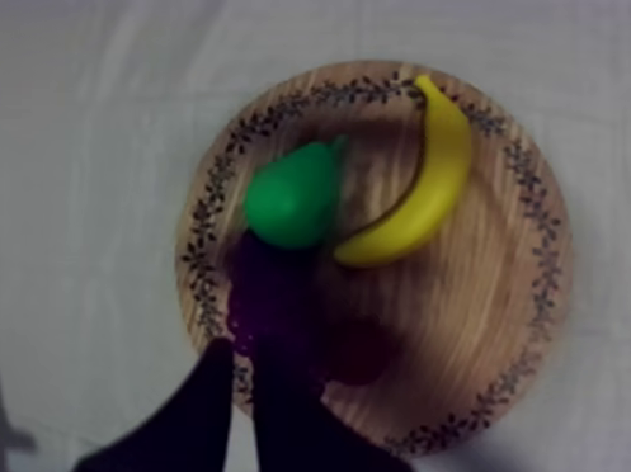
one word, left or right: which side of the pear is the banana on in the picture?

right

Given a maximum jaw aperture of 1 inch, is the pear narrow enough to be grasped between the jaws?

no

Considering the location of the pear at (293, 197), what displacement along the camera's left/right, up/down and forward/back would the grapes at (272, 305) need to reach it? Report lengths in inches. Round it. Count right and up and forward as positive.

1, 3, 0

